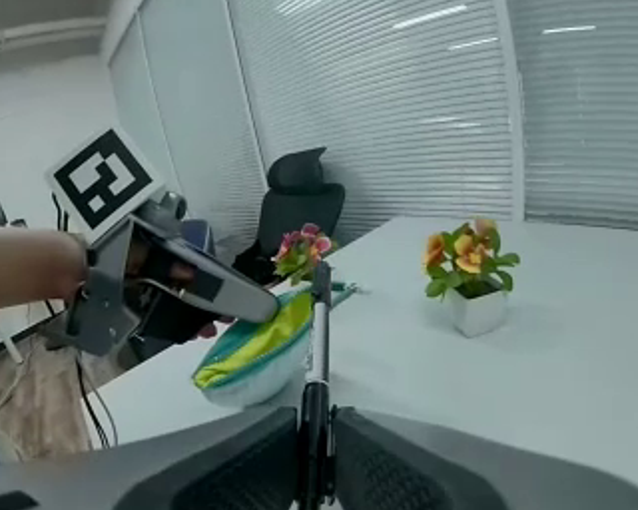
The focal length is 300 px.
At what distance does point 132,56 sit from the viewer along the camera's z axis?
194.2cm

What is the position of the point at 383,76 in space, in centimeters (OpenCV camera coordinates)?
(20.6, -56.8, 87.2)

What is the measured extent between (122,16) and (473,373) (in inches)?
120.51

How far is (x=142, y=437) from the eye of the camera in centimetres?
31.3

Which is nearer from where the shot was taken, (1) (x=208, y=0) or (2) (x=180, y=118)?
(1) (x=208, y=0)

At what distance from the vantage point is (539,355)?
12.47 inches

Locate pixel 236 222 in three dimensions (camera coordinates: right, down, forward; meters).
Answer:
(-0.499, -0.200, 1.777)

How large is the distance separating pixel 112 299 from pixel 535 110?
3.066ft

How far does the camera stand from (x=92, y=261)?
0.553 feet

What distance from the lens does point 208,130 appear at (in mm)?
1624

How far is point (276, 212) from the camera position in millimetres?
1193

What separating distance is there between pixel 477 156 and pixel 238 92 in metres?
1.122

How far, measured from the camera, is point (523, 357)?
0.323 metres

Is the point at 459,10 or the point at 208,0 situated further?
the point at 208,0

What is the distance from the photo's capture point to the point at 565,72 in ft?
1.826

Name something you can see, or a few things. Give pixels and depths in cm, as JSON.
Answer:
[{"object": "pouch", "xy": [256, 349], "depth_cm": 22.9}, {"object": "pen", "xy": [314, 397], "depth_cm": 11.6}]

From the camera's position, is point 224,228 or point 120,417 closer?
point 120,417

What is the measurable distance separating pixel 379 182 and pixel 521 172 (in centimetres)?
46.2
